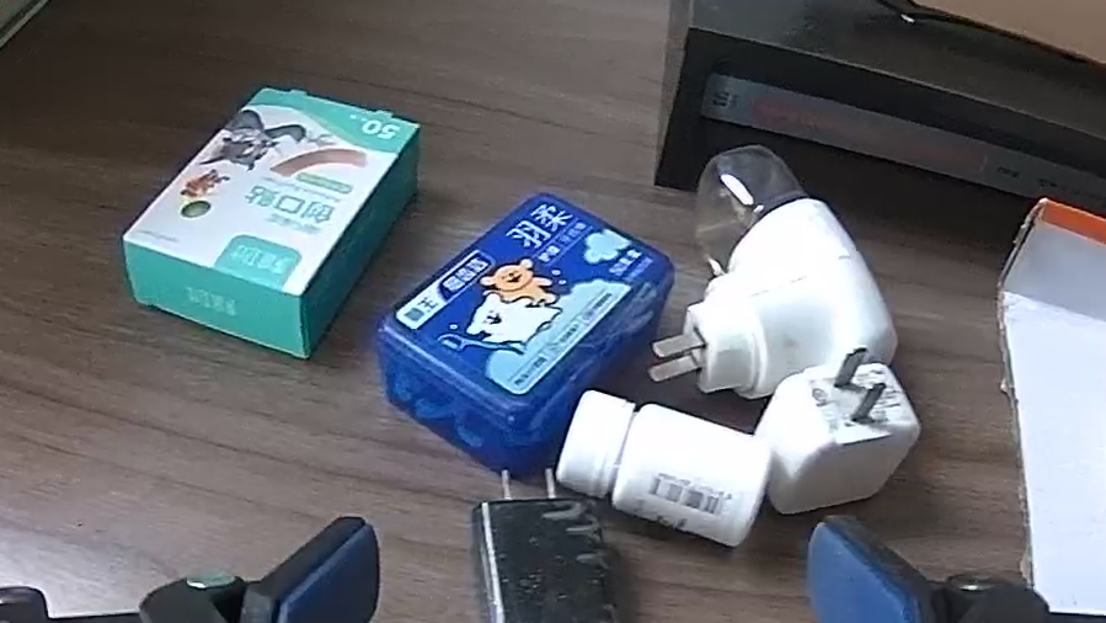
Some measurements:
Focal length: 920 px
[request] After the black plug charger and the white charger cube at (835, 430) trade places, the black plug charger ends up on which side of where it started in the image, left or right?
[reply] Right
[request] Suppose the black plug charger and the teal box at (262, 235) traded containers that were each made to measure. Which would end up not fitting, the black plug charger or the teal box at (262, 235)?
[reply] The teal box
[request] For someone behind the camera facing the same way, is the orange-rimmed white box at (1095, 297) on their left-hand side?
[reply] No
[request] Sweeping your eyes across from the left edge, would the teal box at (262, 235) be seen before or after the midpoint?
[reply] Before
